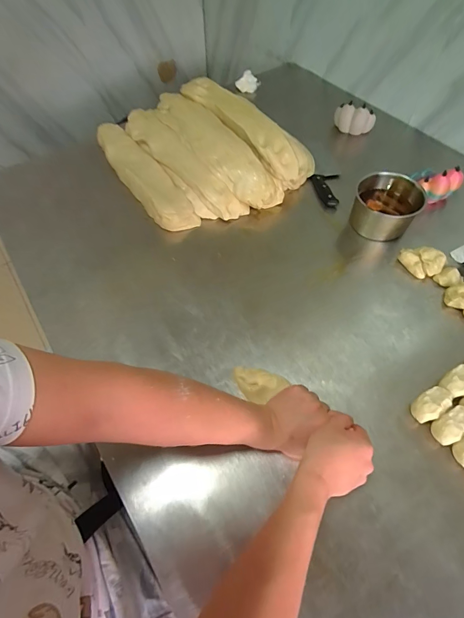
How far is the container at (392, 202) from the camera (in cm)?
81.5
